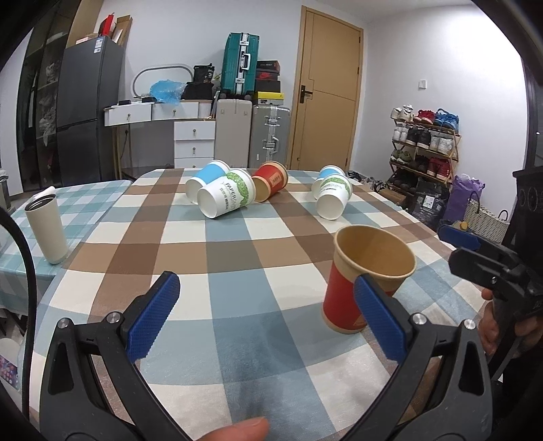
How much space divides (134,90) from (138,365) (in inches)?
88.42

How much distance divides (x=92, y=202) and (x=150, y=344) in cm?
67.9

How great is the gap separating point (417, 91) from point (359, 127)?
1.08m

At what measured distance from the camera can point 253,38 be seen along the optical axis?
4.398ft

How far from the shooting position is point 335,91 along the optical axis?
2.19m

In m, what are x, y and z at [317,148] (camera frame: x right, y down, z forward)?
(0.634, -0.808, 2.450)

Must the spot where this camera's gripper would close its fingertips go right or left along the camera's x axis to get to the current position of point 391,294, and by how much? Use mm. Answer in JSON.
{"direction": "right", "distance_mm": 96}

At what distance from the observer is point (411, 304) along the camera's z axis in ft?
0.62

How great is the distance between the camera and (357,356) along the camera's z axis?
0.14 meters

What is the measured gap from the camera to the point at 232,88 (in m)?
1.51

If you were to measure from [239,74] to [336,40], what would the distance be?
62.50 inches

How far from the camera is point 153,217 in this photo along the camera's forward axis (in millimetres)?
322

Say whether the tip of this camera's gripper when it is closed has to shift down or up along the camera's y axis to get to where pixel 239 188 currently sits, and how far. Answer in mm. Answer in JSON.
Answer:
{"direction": "up", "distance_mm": 76}

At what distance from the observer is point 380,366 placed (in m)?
0.12

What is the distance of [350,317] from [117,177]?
2.23 m

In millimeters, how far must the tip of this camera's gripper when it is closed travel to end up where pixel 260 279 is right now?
104

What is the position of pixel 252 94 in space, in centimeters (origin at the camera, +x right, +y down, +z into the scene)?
(-12.4, -104.4, 162.8)

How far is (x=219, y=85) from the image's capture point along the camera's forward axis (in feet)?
5.33

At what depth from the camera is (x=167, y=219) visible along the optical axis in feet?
1.06

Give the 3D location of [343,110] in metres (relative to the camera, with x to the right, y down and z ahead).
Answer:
(0.998, -1.323, 2.322)

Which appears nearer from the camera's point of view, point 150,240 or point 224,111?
point 150,240

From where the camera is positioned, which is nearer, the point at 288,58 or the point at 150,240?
the point at 150,240

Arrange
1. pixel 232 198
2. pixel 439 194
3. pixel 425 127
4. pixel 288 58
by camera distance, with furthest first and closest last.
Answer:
pixel 288 58, pixel 425 127, pixel 439 194, pixel 232 198

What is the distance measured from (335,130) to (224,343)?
2708 mm

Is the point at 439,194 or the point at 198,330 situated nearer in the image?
the point at 198,330

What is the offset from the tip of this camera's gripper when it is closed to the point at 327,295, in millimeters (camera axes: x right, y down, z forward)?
(54, 38, 37)

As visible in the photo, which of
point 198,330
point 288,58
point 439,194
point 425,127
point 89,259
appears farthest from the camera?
point 288,58
